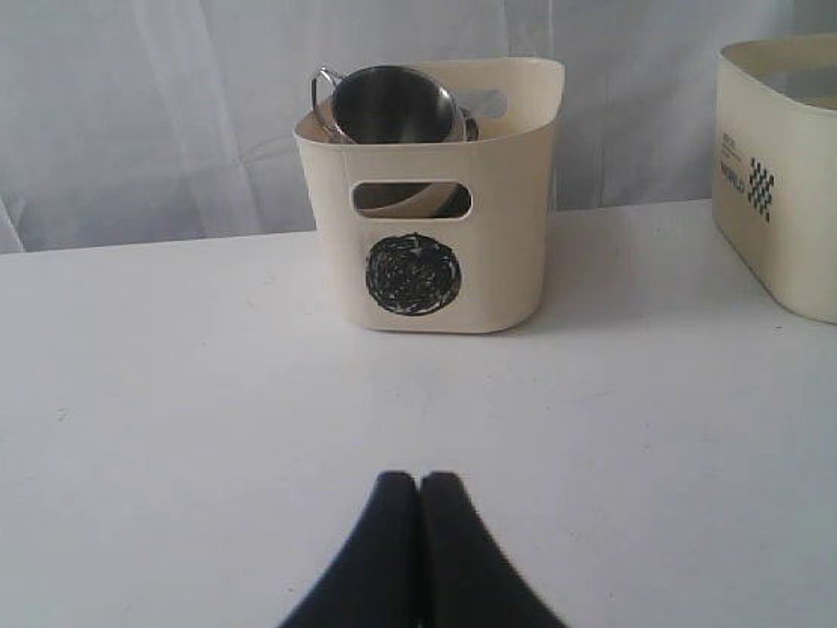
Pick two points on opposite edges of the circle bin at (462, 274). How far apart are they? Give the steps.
Real span: about 15.5 cm
Opposite edges: (310, 195), (547, 195)
Apparent span = 547 - 310 = 237 px
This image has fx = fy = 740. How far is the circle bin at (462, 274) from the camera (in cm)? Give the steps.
Distance from the camera = focal length * real span / apparent span = 740 * 15.5 / 237 = 48.4 cm
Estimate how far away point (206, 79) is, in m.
0.730
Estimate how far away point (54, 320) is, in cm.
61.0
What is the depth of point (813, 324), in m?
0.500
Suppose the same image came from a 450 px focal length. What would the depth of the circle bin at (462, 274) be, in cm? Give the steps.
Distance from the camera = focal length * real span / apparent span = 450 * 15.5 / 237 = 29.4 cm
